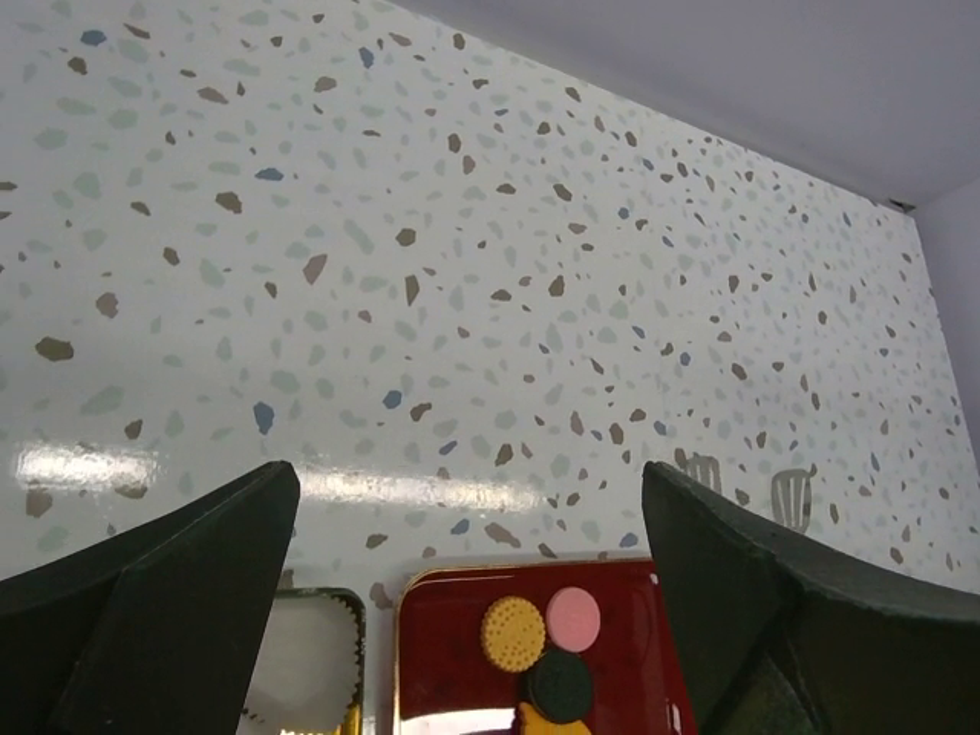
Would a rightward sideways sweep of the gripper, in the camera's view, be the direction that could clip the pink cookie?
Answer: yes
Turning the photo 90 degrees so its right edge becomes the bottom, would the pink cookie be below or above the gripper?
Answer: below
